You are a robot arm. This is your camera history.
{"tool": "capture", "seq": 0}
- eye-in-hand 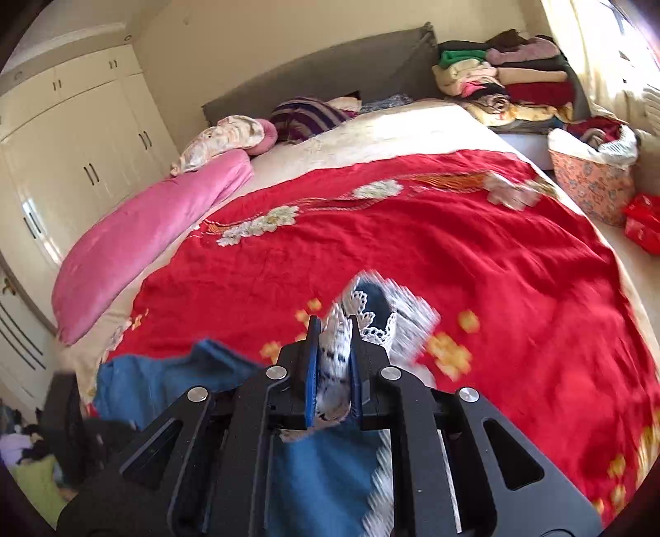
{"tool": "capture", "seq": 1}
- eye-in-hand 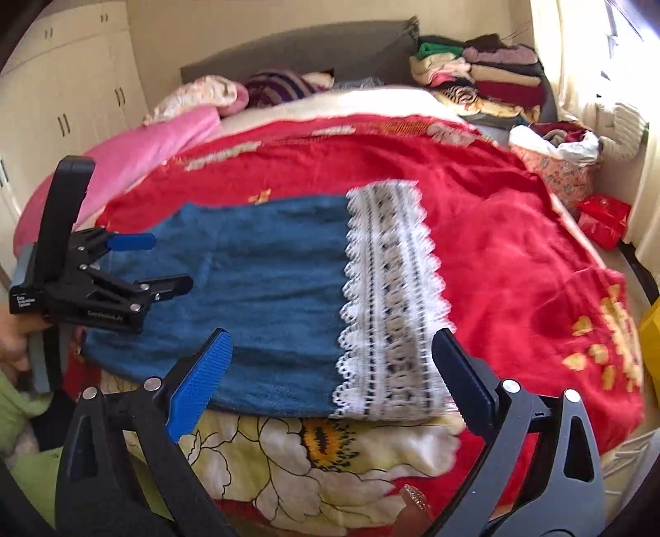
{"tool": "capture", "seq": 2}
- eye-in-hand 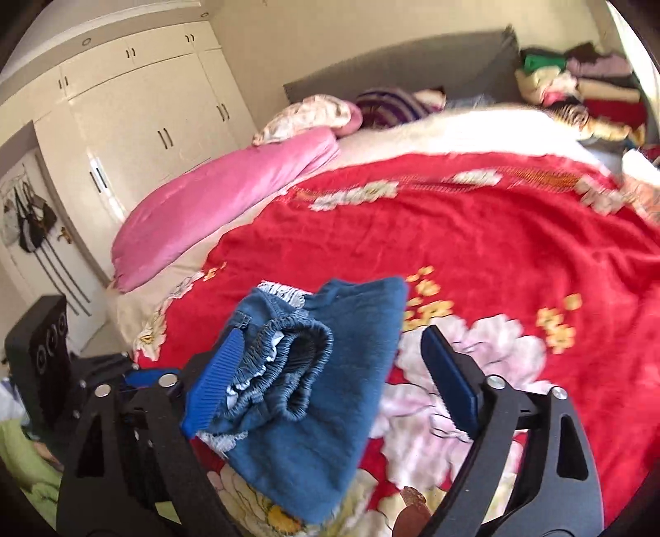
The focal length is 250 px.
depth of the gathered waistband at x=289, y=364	0.201 meters
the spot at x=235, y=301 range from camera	0.381 meters
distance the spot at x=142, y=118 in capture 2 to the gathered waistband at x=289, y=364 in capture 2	2.695 meters
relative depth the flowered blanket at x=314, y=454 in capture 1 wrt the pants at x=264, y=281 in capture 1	-0.087 meters
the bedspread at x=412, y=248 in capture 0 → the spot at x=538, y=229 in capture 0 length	0.174 meters
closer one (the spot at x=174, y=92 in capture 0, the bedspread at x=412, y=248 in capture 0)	The bedspread at x=412, y=248 in capture 0
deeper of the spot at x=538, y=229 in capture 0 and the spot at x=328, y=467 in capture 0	The spot at x=538, y=229 in capture 0
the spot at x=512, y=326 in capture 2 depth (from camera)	0.178 meters
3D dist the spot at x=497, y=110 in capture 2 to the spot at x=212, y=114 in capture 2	2.692 meters
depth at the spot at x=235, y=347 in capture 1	0.153 meters
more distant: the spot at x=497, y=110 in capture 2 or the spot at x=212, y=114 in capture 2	The spot at x=212, y=114 in capture 2
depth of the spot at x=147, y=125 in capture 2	1.695 meters
